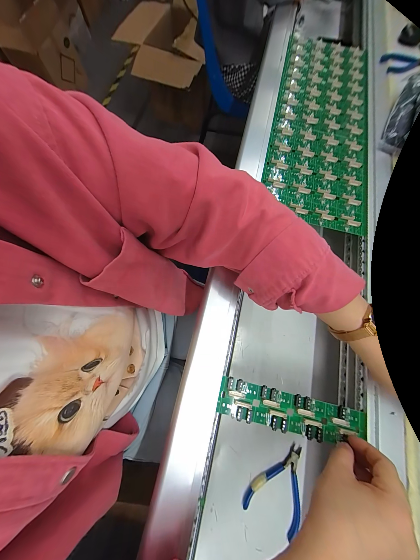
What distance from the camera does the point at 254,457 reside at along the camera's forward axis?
0.320 m

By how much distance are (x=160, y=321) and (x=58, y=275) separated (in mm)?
238

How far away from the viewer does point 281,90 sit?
1.336 feet

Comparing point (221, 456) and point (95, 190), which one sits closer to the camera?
point (95, 190)

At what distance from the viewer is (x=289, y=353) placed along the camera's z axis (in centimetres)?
36.3

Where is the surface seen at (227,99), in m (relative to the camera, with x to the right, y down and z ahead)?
(0.071, -0.742, 0.800)

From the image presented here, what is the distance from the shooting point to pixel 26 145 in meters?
0.105

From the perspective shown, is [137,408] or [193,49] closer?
[137,408]

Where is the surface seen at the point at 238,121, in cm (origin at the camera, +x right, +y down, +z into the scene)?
(13.1, -73.6, 90.2)

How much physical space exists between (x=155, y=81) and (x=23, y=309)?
4.873ft

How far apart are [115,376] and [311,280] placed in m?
0.233

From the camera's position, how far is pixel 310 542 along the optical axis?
0.153 metres

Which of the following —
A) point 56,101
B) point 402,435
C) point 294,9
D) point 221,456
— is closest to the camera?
point 56,101

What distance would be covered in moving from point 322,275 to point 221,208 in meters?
0.110

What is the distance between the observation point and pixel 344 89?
41.3cm

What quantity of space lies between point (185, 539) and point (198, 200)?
34.2 centimetres

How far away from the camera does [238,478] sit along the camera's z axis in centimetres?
31.1

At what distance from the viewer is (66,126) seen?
117mm

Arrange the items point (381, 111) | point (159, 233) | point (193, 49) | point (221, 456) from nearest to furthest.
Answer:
point (159, 233)
point (221, 456)
point (381, 111)
point (193, 49)

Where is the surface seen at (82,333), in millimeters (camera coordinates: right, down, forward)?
(-120, 51, 184)

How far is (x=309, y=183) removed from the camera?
0.339 m

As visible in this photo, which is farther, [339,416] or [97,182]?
[339,416]

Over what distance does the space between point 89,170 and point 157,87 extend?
1520mm
